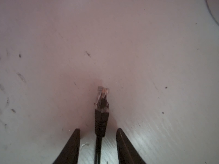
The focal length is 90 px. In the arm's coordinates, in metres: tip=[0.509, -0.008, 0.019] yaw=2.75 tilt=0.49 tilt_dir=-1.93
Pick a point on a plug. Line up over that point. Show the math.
Plug: at (102, 97)
Spot straight below the gripper: (95, 134)
Gap right in the image ≈ 0.007 m
Gap up in the image ≈ 0.035 m
Image right, in the arm's axes = (cos(yaw), sin(yaw)) = (cos(2.75), sin(2.75)) = (-0.924, 0.382)
Image up, in the arm's axes = (-sin(yaw), cos(yaw)) = (-0.382, -0.924)
Move = gap right · image right + gap up · image up = 0.007 · (-0.924, 0.382) + 0.035 · (-0.382, -0.924) = (-0.020, -0.030) m
Goal = tip + move = (0.509, -0.008) + (-0.020, -0.030) = (0.489, -0.038) m
Length of the move = √((-0.020)² + (-0.030)²) = 0.036 m
Already lined up (within 0.02 m)? 0.036 ≥ 0.02, so no
